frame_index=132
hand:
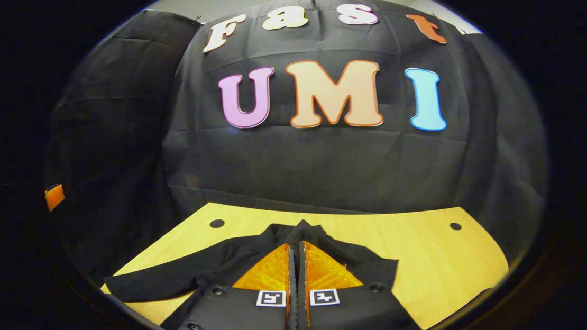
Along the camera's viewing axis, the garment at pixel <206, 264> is 30cm out.
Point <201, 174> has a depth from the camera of 85cm.
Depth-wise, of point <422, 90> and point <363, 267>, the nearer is point <363, 267>.
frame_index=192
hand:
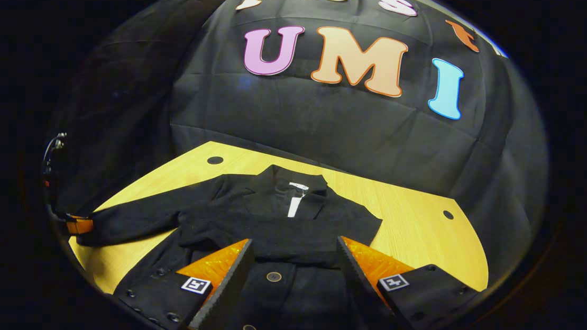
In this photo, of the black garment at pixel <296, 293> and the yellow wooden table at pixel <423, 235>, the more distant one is the yellow wooden table.
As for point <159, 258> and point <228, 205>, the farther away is point <228, 205>.
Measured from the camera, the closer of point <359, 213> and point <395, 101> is point <359, 213>.
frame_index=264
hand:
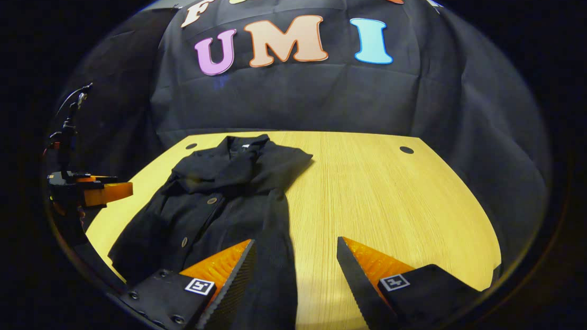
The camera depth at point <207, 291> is 5cm.
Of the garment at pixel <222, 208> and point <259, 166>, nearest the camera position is the garment at pixel <222, 208>.
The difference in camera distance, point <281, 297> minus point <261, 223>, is -12cm.
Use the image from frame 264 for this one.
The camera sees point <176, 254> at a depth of 20cm.
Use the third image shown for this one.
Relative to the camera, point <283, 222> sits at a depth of 28cm.
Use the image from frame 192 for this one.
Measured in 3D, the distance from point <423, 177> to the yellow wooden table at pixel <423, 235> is 37cm.
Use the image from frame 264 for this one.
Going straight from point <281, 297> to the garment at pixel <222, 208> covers 21cm.
